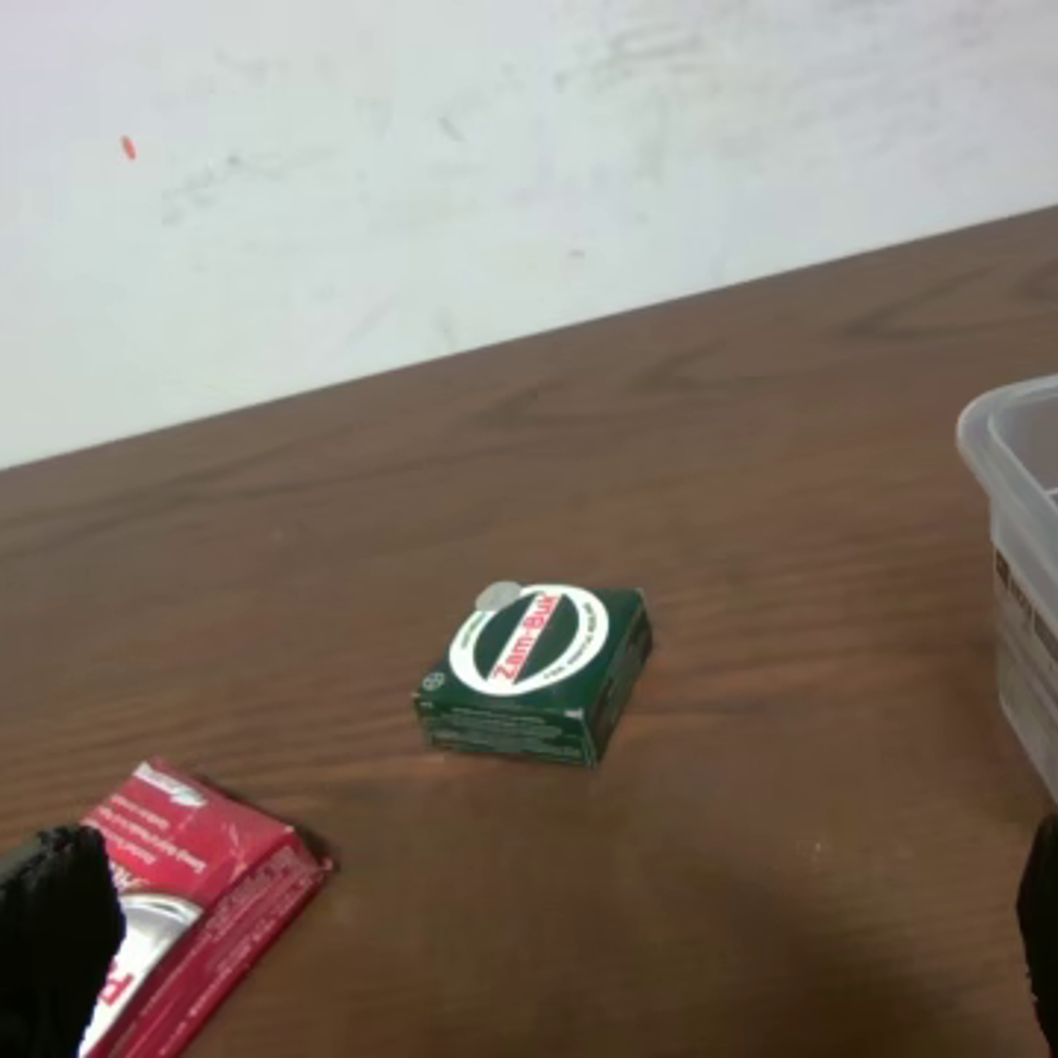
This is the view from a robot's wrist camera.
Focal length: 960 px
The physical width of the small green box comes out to 6.7cm.
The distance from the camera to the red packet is 26.5cm.
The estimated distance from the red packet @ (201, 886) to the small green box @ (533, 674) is 11.7cm.
